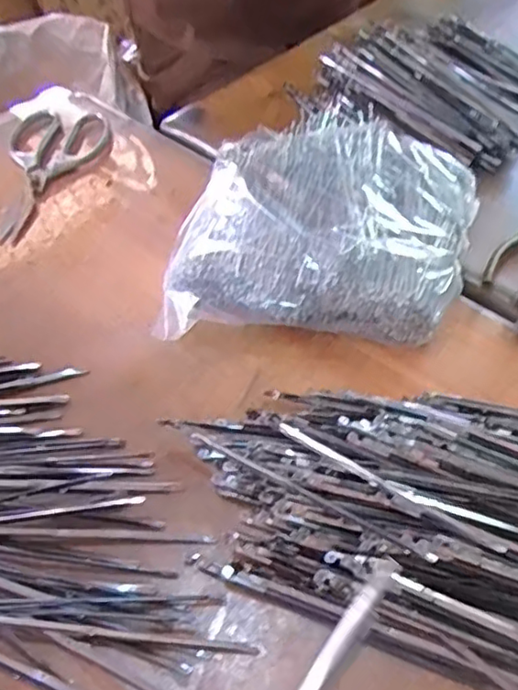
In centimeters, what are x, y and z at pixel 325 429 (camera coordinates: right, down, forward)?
(4.3, 5.4, 40.9)

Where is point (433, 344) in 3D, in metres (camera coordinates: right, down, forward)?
(0.135, -0.001, 0.493)

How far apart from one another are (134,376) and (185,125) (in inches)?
13.51

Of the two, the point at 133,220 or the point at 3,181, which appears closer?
the point at 133,220

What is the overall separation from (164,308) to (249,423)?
12.0 centimetres

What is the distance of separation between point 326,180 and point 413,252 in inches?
4.39

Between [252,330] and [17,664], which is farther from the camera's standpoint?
[252,330]

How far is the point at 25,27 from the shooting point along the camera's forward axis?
3.271 ft

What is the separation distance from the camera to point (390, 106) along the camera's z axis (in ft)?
2.175

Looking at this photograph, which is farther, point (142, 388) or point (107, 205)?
point (107, 205)

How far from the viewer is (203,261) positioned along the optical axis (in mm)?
494

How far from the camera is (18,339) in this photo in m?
0.525

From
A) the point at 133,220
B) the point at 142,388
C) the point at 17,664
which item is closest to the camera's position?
the point at 17,664

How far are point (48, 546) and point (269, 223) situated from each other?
0.941 ft

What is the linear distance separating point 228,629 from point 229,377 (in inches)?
7.16

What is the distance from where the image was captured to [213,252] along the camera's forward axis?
1.642 feet

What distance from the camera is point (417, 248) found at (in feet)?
1.548

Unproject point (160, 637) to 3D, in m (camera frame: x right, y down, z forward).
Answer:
(-0.055, 0.164, 0.351)

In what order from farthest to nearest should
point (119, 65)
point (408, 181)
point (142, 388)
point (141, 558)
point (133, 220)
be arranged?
1. point (119, 65)
2. point (133, 220)
3. point (408, 181)
4. point (142, 388)
5. point (141, 558)

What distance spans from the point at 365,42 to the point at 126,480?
0.529 m

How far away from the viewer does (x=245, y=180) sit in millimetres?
552

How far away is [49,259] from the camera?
57.2cm

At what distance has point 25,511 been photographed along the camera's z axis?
0.394 m
